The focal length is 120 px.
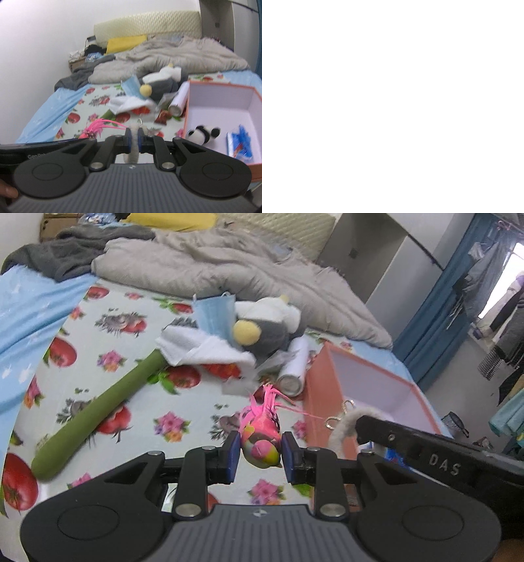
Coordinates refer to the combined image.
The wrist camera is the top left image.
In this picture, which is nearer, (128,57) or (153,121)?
(153,121)

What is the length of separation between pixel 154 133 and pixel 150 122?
0.196 ft

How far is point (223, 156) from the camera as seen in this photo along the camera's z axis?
5.8cm

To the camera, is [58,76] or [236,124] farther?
[58,76]

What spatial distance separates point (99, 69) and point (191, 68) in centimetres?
68.9

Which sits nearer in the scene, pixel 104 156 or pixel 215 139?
pixel 104 156

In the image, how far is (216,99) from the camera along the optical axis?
1.352ft

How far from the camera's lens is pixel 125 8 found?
160.2cm

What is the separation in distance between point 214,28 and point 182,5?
693 mm

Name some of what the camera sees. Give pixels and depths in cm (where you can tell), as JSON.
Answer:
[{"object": "blue packet", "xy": [239, 144]}, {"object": "small panda plush", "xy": [203, 133], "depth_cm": 30.0}, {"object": "small red packet", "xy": [162, 116], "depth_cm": 44.4}, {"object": "orange box", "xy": [188, 105]}]

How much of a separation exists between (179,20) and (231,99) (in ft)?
5.793

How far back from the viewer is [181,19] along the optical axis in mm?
1515

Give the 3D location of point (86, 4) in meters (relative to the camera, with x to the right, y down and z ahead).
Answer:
(-0.826, -1.770, 1.551)

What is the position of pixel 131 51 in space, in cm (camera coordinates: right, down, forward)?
(-1.0, -52.5, 117.8)

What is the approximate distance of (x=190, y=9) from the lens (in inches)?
56.02

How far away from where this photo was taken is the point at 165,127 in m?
0.425

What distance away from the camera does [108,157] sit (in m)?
0.071

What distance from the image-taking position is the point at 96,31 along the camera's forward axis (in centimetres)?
183.0
